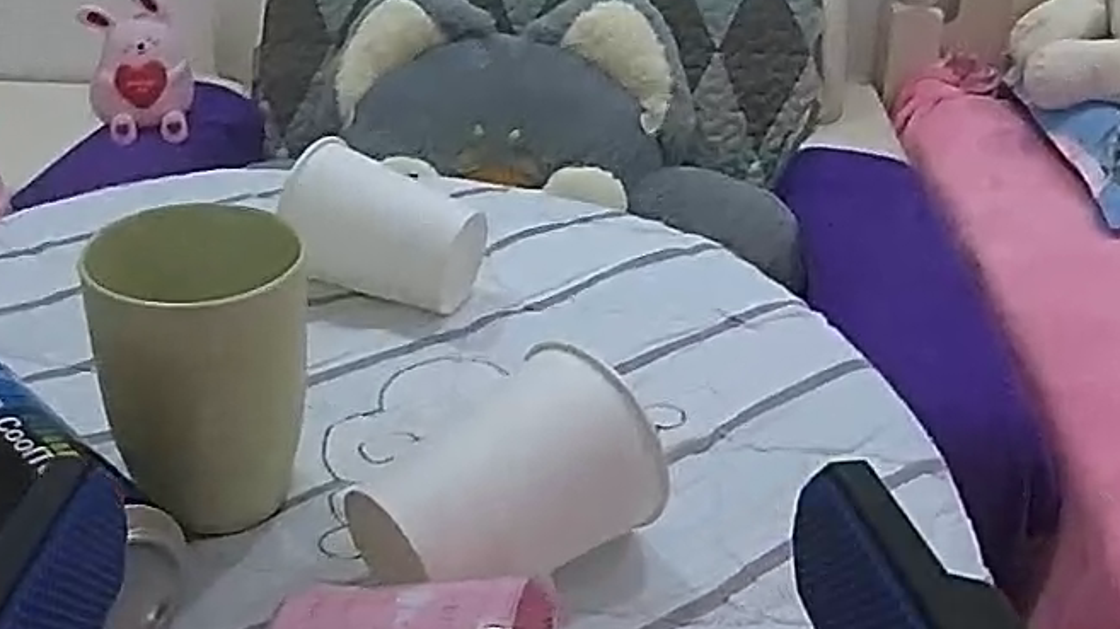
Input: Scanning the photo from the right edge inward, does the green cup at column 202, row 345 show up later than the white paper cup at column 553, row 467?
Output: yes
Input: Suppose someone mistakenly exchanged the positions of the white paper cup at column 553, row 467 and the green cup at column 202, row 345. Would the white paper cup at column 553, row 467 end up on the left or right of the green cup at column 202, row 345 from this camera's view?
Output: left
